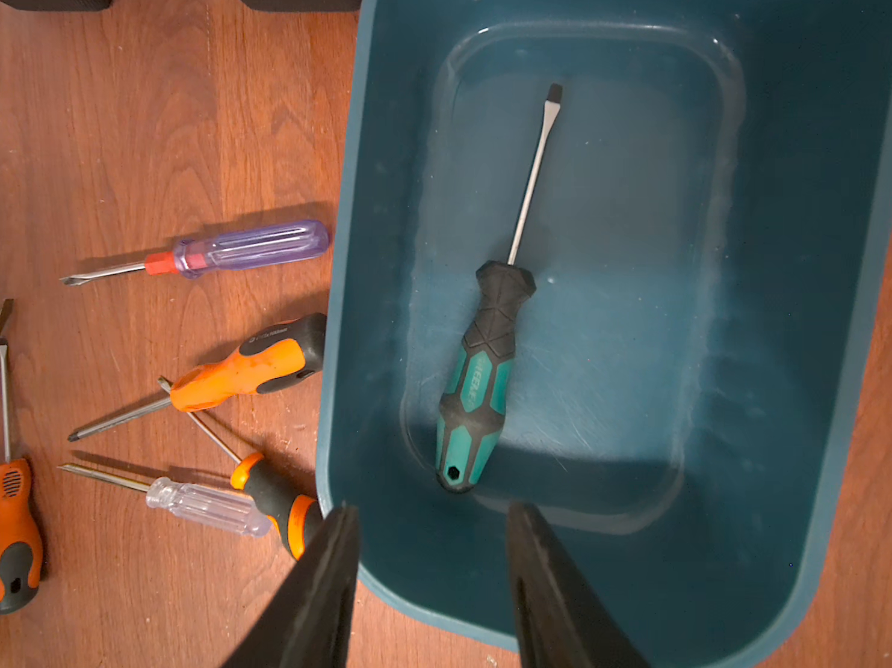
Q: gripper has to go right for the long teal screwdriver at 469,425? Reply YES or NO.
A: YES
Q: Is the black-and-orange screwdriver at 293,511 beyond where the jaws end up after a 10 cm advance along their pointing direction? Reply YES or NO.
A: NO
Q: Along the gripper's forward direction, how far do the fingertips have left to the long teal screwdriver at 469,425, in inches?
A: 3
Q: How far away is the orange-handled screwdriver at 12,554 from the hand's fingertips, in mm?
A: 316
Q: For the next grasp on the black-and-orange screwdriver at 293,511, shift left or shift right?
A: left
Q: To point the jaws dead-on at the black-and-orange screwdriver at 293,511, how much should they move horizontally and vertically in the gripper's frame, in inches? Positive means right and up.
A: -3, -4
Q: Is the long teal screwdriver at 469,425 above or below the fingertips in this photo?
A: above
